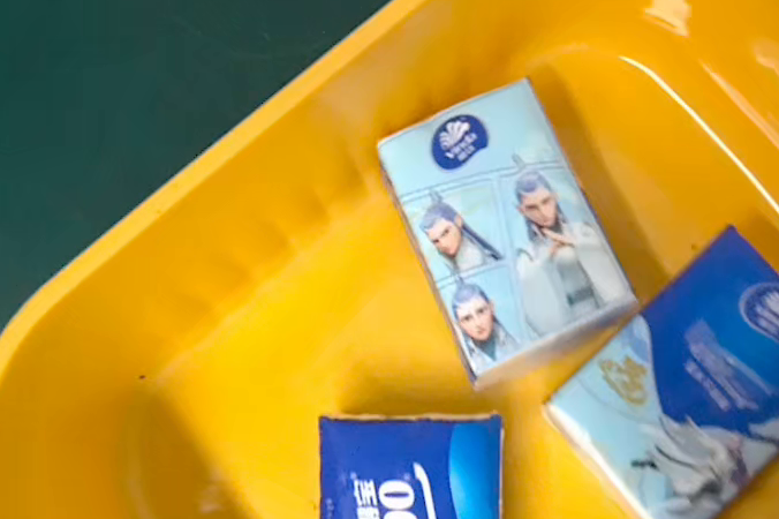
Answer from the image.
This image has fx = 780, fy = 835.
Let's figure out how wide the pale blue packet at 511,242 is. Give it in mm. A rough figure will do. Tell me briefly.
Close to 54mm.
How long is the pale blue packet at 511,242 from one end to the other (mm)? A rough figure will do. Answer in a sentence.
That's around 77mm.
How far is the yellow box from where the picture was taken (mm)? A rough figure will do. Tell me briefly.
About 256mm.
